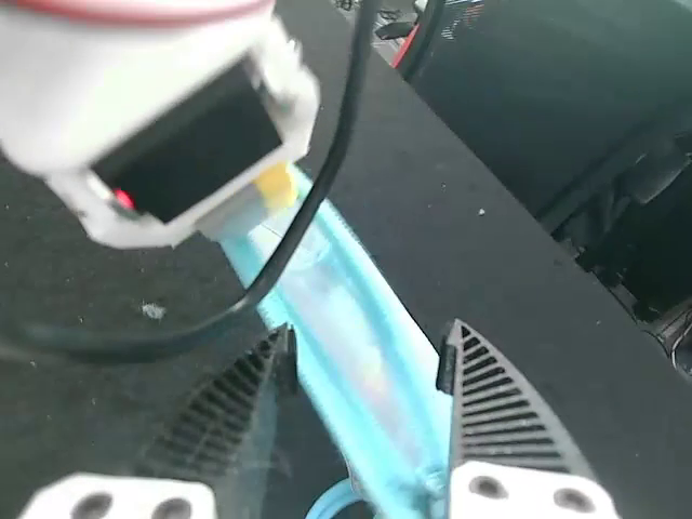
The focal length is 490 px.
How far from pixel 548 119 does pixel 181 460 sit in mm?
653

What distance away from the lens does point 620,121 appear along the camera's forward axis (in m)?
0.57

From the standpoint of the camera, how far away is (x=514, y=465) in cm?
7.9

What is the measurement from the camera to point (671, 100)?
0.53 metres

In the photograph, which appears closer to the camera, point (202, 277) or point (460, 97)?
point (202, 277)

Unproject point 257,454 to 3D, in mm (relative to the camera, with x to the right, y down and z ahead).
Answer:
(-16, 38, 94)

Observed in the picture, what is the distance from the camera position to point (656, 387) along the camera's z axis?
0.38 m

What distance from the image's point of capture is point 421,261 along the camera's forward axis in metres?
0.38

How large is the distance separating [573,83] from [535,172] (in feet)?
0.43

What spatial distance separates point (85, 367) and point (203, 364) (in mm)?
61

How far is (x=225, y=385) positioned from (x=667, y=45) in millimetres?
591

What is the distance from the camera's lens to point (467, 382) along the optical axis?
0.10 m

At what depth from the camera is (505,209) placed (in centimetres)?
44.5

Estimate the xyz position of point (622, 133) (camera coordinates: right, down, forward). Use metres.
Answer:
(0.331, -0.142, 0.577)

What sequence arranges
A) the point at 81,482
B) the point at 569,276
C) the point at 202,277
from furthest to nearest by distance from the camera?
the point at 569,276 → the point at 202,277 → the point at 81,482

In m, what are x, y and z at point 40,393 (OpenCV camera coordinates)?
(-0.154, 0.071, 0.253)

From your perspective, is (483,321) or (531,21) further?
(531,21)

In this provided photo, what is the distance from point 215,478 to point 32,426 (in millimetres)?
219

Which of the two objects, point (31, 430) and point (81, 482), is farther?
point (31, 430)

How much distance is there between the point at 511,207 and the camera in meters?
0.45

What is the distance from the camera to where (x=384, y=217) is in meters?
0.40

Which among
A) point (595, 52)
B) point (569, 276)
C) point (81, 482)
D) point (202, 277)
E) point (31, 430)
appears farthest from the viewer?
point (595, 52)
